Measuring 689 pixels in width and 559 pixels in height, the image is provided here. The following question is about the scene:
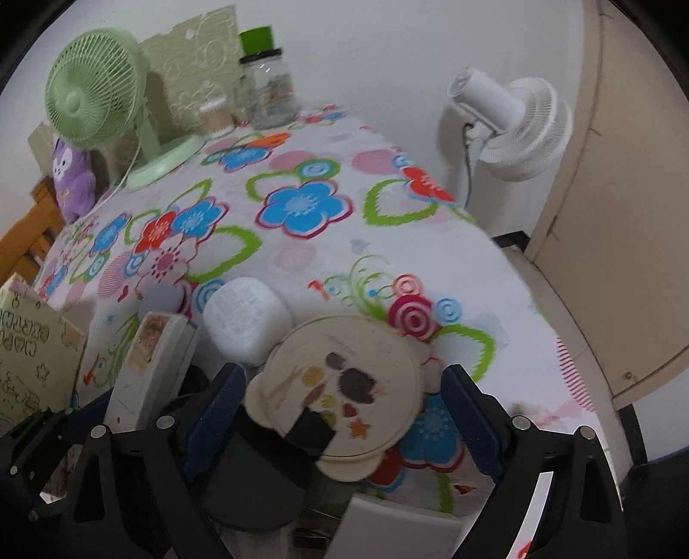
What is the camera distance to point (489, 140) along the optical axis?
451 mm

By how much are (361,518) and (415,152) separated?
0.74 m

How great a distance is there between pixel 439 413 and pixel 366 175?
21.3 cm

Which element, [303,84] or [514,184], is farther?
[514,184]

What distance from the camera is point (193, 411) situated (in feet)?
0.25

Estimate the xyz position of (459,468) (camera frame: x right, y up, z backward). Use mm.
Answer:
(54, -79, -93)

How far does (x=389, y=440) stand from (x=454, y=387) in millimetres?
34

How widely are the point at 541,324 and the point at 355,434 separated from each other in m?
0.13

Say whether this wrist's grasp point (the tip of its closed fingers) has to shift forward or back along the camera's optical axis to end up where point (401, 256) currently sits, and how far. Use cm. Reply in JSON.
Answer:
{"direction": "forward", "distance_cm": 4.0}

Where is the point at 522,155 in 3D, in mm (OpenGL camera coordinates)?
(352, 272, -376)

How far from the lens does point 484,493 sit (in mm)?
83

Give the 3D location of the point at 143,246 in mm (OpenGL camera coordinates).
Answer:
(-209, 51, -218)

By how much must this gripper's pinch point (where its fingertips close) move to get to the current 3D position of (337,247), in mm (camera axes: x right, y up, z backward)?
(-4, 68, -50)

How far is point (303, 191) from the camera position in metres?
0.23

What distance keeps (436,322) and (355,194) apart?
0.13 metres

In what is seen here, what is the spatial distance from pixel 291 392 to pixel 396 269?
9.7cm

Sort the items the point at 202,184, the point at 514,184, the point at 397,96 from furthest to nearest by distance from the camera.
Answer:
the point at 514,184, the point at 397,96, the point at 202,184

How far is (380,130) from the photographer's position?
550mm

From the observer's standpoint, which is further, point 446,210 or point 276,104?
point 276,104

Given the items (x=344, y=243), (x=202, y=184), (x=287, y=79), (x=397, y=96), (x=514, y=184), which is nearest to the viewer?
(x=344, y=243)

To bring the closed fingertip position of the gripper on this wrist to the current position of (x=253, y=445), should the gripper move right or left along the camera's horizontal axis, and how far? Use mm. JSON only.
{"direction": "left", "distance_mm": 37}

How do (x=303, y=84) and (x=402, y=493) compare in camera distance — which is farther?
(x=303, y=84)

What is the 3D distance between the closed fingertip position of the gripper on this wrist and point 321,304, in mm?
42

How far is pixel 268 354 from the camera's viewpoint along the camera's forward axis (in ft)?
0.43

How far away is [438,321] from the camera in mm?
139

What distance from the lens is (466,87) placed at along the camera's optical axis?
1.146 ft

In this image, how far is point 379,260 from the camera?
169mm
